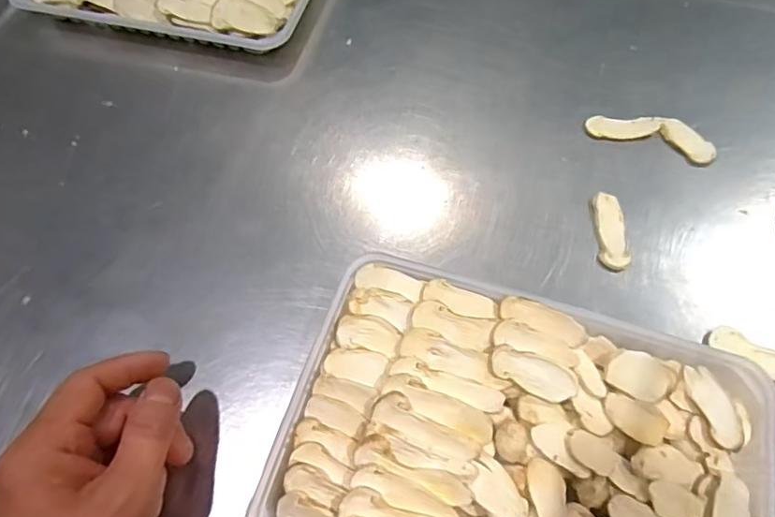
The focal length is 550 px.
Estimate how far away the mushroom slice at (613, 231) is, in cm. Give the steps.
Edges: (603, 192), (616, 271)
True size ~ 5.1 cm
Size in the image = sqrt((616 - 603)**2 + (271 - 192)**2) = 80 px
Depth = focal length * true size / size in the image = 550 * 5.1 / 80 = 35.1 cm
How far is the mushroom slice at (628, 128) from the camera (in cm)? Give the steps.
Edges: (584, 127), (659, 129)
True size ~ 5.3 cm
Size in the image = sqrt((659 - 584)**2 + (129 - 127)**2) = 75 px
Depth = focal length * true size / size in the image = 550 * 5.3 / 75 = 38.9 cm
